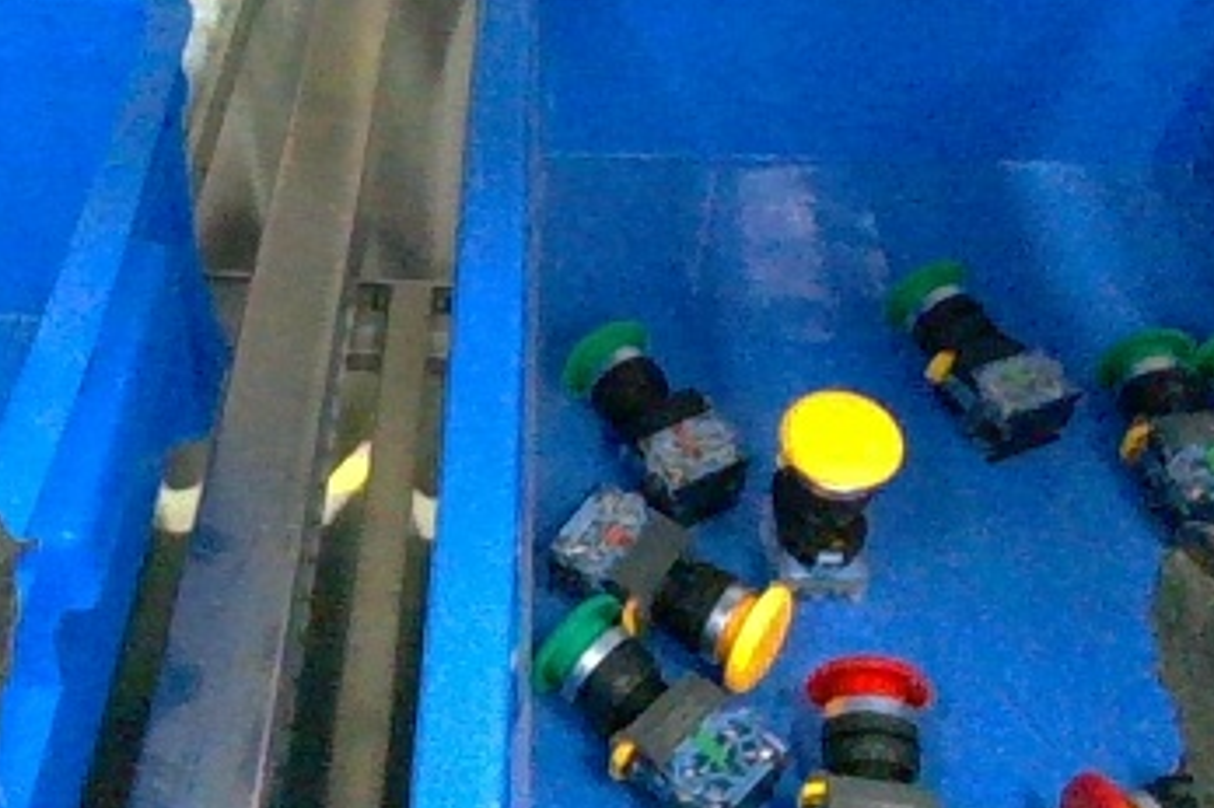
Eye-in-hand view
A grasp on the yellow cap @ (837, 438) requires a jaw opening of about 4 centimetres.
